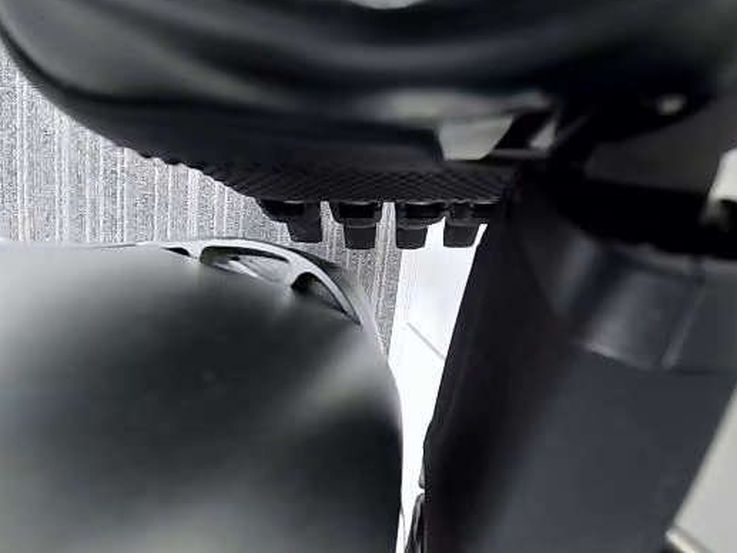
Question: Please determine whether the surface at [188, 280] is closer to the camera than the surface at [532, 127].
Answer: No.

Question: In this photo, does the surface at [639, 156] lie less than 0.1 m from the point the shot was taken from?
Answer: Yes.

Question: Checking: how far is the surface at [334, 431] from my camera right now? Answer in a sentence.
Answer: Relative to the camera, the surface at [334, 431] sits at a depth of 0.070 m.

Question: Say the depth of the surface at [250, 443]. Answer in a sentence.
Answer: The camera is separated from the surface at [250, 443] by 0.062 m.

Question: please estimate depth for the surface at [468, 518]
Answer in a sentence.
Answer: Measured from the camera, the surface at [468, 518] is 0.057 m away.

